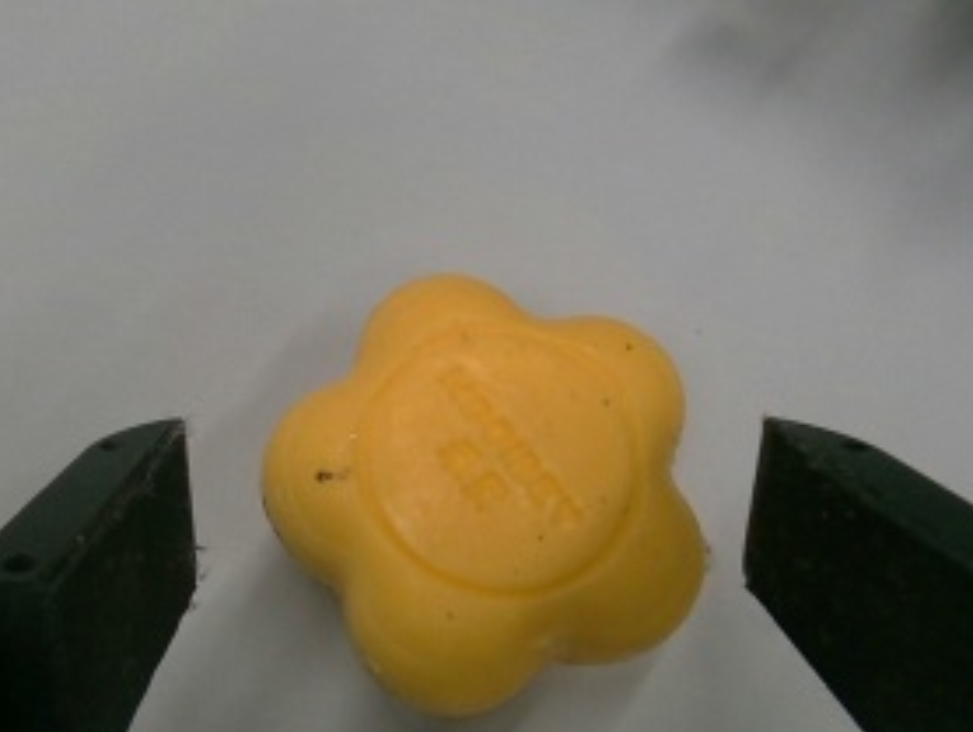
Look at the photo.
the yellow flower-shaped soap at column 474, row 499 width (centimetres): 5.9
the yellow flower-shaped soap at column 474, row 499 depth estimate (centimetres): 10.0
